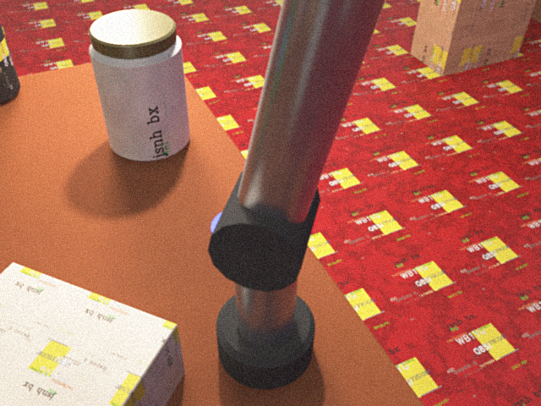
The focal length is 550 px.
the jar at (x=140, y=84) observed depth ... 0.52 metres
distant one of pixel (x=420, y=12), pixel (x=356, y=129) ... pixel (x=420, y=12)
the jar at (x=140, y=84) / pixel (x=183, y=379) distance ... 0.27 metres
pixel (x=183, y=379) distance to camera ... 0.39 metres
